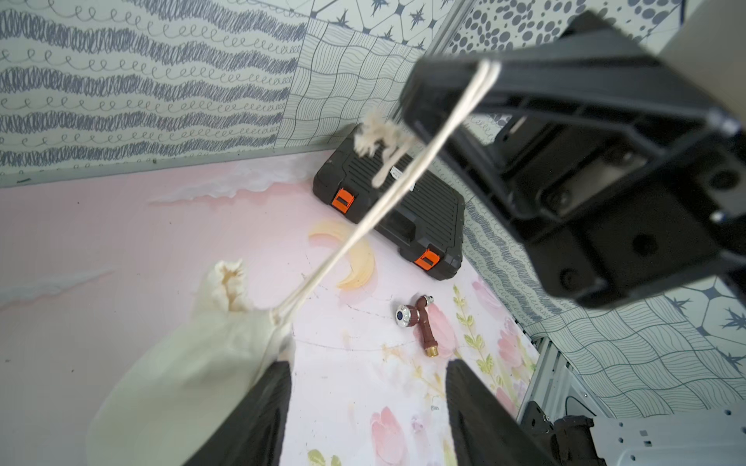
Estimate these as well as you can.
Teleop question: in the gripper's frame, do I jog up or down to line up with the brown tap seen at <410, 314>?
Move down.
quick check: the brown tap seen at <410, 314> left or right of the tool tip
Right, that's it.
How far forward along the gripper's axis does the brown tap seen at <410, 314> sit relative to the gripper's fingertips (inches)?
Estimated 12.0 inches.
